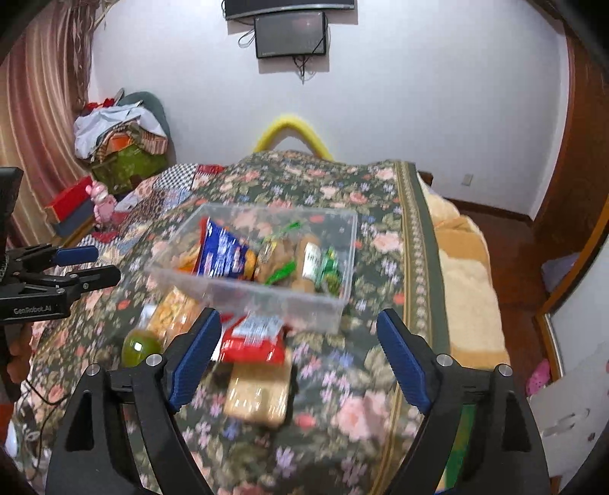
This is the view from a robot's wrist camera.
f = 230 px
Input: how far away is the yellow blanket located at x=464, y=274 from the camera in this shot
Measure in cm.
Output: about 29.8 cm
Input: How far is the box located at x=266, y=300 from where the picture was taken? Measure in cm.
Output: about 23.5 cm
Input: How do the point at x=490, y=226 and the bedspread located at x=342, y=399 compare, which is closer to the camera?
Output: the bedspread located at x=342, y=399
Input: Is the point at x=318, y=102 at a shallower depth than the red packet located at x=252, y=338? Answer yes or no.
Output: no
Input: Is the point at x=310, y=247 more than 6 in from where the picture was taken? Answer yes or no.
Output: yes
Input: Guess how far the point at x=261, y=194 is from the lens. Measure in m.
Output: about 0.479 m
